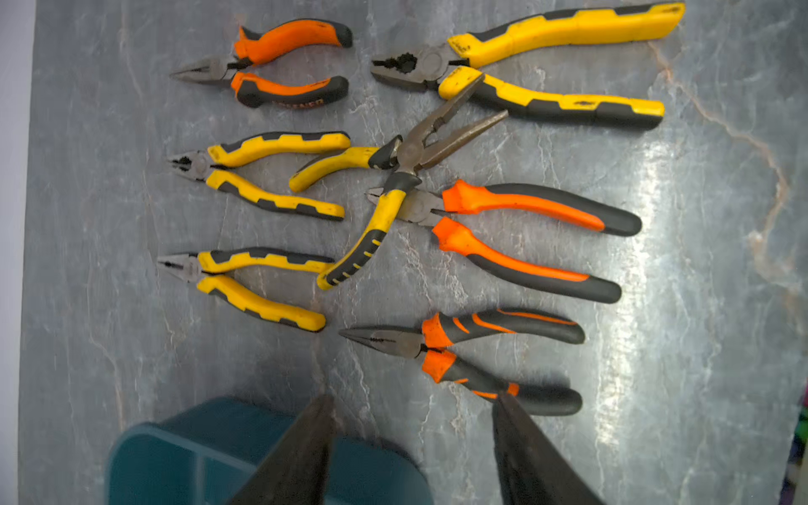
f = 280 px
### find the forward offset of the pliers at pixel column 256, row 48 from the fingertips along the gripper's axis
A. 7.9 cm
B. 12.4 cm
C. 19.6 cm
C. 19.6 cm

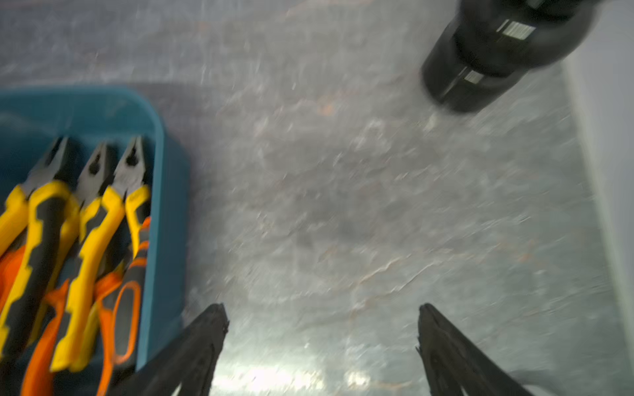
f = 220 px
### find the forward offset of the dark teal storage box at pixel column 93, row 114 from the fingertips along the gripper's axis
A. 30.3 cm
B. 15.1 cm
B. 15.1 cm

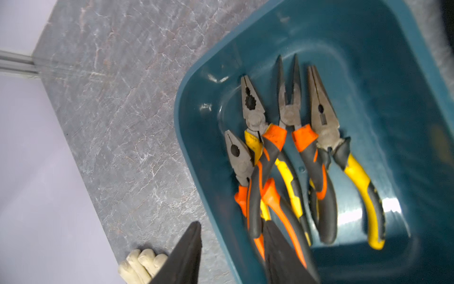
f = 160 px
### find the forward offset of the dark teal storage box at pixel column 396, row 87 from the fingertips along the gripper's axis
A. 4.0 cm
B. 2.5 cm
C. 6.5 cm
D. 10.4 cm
A. 4.0 cm

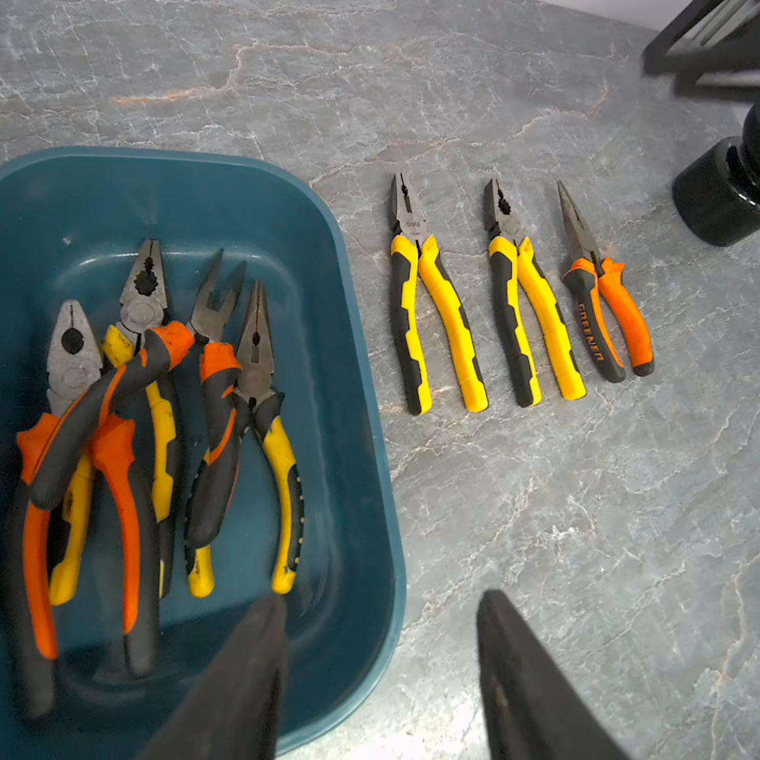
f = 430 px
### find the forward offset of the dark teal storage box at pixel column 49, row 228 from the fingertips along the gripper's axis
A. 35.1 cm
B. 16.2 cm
B. 16.2 cm

